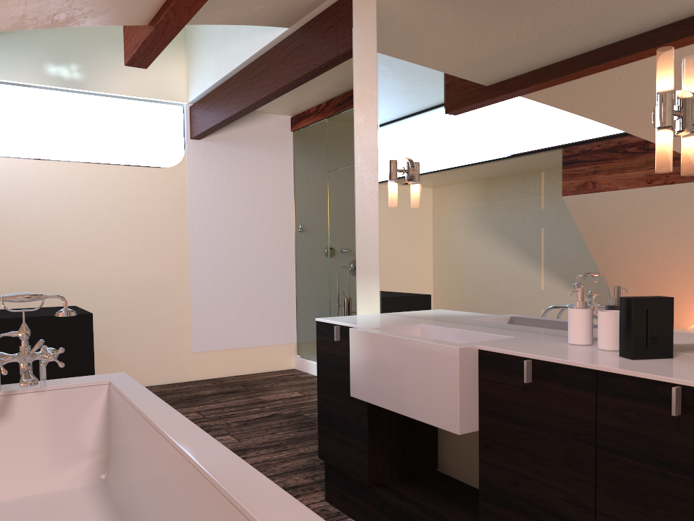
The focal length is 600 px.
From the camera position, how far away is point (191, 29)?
5.29m

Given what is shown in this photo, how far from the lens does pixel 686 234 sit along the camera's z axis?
5.41 ft

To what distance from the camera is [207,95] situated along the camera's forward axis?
502cm

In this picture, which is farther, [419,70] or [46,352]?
[419,70]

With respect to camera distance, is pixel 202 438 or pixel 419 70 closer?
pixel 202 438

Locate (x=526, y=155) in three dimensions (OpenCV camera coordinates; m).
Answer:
(0.63, -0.45, 2.12)

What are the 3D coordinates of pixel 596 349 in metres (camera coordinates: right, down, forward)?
(0.72, 0.19, 1.73)

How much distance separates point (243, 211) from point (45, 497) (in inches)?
152

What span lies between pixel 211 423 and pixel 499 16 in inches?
121

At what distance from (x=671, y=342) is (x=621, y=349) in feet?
0.41

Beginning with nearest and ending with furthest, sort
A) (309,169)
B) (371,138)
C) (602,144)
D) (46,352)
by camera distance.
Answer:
(602,144)
(46,352)
(371,138)
(309,169)

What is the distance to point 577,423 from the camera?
1554 millimetres

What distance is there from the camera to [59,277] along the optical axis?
192 inches

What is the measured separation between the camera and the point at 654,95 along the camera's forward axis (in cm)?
172

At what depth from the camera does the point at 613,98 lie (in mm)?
1832

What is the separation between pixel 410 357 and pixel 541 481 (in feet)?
1.84

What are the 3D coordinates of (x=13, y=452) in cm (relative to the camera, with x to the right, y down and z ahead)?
(-120, 60, 215)

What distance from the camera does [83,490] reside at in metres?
2.20

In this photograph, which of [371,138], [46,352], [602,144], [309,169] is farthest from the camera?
[309,169]

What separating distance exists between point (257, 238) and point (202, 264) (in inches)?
23.6

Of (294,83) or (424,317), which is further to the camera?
(294,83)

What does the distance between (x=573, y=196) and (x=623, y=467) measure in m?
0.89

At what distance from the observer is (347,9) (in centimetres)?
316
